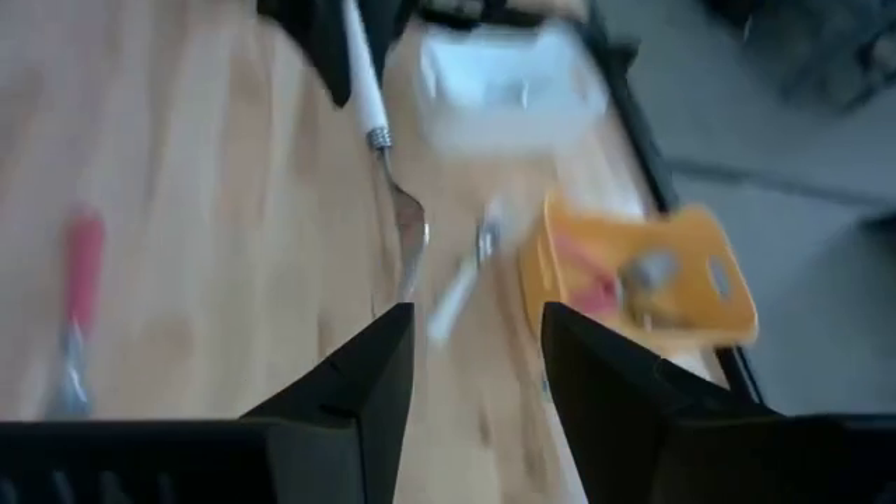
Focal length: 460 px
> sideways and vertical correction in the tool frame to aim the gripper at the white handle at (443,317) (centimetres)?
Shift 1.4 centimetres left and 13.4 centimetres down.
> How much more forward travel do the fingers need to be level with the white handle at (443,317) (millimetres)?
248 millimetres.
